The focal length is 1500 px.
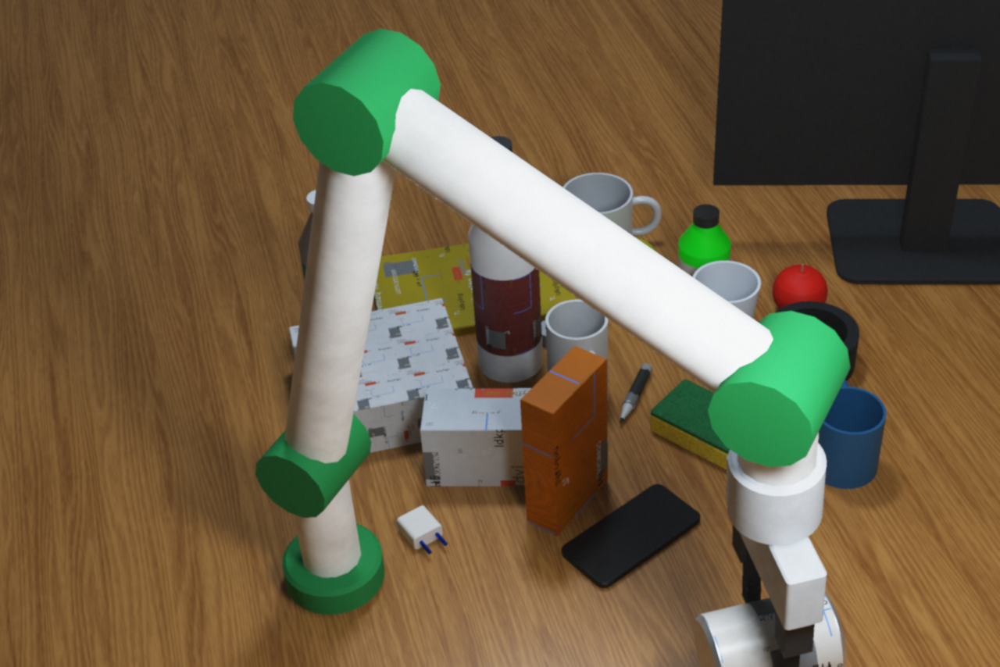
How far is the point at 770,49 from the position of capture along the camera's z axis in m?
1.717

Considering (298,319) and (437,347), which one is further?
(298,319)

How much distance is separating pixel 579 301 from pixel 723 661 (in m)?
0.540

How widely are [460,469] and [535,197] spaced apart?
23.12 inches

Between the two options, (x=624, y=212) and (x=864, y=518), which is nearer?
(x=864, y=518)

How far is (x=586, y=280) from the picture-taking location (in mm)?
1051

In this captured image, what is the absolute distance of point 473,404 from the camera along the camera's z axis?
157.5cm

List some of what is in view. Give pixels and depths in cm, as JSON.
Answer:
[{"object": "plug", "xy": [420, 528], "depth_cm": 153.4}, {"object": "mug", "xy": [850, 447], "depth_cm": 153.2}]

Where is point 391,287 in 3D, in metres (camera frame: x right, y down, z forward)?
(-0.135, -0.056, 1.849)

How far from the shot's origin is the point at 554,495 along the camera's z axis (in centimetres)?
150.2

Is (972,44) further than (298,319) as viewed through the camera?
No

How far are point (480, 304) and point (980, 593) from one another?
0.604m

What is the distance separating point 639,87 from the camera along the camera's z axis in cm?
220.2

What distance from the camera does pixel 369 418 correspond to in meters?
1.614

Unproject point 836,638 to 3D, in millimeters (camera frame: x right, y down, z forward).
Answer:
(274, 249, 1221)

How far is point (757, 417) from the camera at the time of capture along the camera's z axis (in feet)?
3.377

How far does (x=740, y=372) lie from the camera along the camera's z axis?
1.028m

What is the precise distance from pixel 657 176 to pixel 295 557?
31.66 inches
